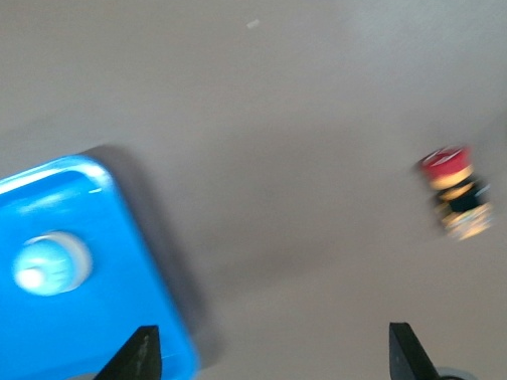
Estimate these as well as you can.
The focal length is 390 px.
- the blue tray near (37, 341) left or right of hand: left
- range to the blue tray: 436 millimetres
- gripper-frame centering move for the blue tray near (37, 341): left 284 millimetres and down 143 millimetres
